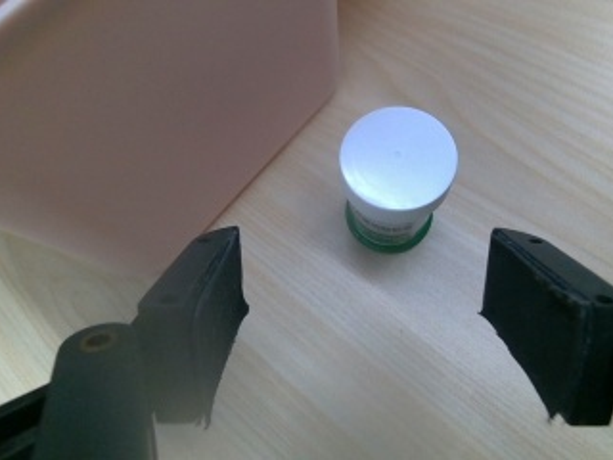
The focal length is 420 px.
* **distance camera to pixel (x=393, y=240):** 17.2 cm
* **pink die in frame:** 0
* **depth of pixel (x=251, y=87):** 15.6 cm
